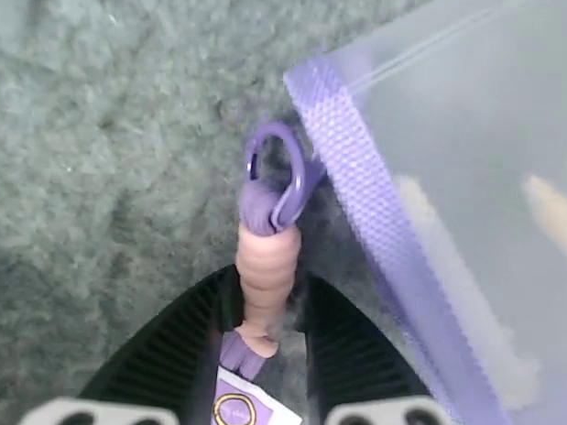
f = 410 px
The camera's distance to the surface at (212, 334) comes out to 10.4 cm.
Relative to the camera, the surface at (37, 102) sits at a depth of 11.0 cm.
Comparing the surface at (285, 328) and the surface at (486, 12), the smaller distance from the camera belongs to the surface at (486, 12).
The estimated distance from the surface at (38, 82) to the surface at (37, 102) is 0.5 cm.
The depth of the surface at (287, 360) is 13.4 cm.
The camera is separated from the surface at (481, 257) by 12.1 cm.
